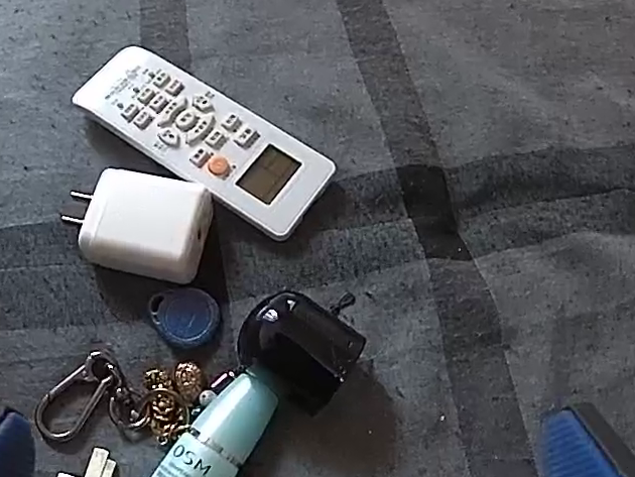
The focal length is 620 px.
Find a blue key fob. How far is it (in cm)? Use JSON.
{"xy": [187, 319], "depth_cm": 26.0}
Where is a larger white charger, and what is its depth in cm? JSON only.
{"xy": [145, 225], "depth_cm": 25.9}
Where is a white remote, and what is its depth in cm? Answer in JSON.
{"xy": [206, 139], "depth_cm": 28.7}
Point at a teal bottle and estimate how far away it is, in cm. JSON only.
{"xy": [196, 470], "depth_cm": 21.5}
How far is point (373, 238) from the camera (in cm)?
28.0
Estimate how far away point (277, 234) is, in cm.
27.3
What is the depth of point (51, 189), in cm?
28.6
